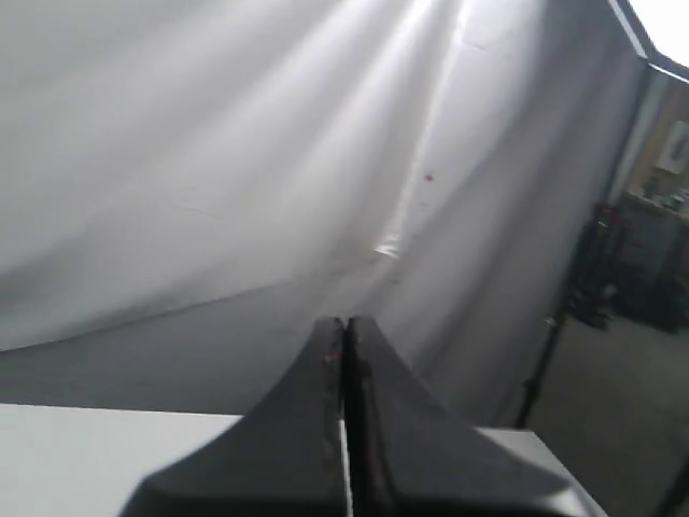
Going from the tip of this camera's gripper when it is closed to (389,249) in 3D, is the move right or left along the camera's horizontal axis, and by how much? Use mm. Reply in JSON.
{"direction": "right", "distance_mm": 108}

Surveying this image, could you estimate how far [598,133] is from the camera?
1322mm

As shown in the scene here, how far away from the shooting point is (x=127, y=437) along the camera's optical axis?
712 mm

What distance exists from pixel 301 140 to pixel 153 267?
373 millimetres

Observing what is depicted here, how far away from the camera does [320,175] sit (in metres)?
1.099

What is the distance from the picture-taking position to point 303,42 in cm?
99.3

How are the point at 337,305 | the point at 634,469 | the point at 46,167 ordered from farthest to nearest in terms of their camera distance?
the point at 634,469
the point at 337,305
the point at 46,167

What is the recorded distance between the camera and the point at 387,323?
4.231ft

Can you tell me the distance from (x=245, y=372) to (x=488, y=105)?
0.827 metres

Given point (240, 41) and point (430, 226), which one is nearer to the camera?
point (240, 41)

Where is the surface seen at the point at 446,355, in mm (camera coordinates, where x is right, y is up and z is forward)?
(271, -318, 1391)

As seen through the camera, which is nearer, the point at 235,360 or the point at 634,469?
the point at 235,360

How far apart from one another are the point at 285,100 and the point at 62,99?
14.79 inches

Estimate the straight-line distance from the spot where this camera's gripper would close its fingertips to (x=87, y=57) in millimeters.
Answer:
868

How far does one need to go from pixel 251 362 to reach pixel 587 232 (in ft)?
2.935

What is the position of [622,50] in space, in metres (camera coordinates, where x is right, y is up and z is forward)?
(0.661, 0.435, 1.264)

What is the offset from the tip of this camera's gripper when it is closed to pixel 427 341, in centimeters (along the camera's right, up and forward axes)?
(21.5, -24.1, 122.8)

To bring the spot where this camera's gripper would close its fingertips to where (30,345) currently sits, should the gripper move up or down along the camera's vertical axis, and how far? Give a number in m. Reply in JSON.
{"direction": "down", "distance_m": 0.159}

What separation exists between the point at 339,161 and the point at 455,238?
1.283ft

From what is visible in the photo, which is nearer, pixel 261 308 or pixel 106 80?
pixel 106 80

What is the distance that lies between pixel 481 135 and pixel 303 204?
482 mm

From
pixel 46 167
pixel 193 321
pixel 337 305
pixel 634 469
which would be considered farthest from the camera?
pixel 634 469

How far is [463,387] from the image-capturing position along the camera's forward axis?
4.721 ft

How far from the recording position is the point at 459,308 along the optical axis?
1.371 m

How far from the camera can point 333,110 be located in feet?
3.508

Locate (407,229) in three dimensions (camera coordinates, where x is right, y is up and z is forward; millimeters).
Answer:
(154, 11, 1252)

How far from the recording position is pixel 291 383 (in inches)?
3.36
